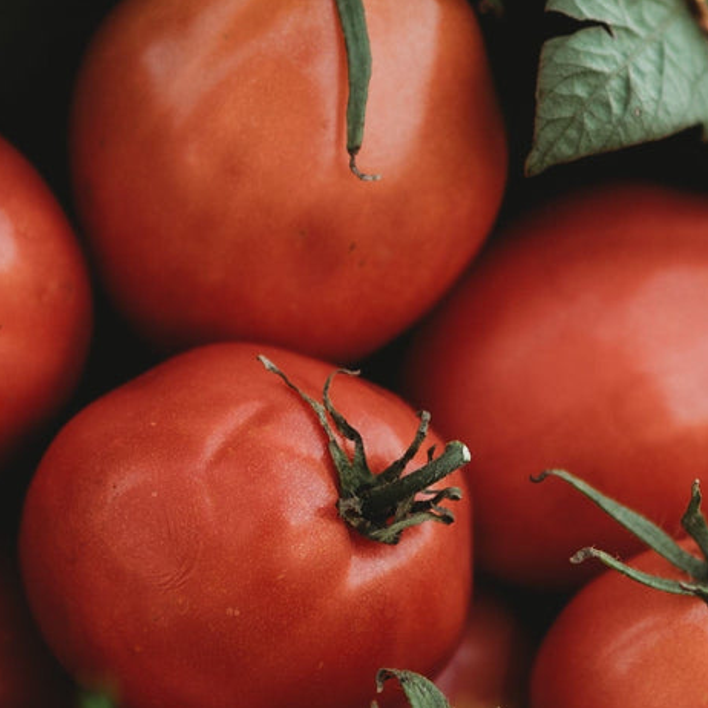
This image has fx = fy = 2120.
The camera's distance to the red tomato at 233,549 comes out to 31 cm.
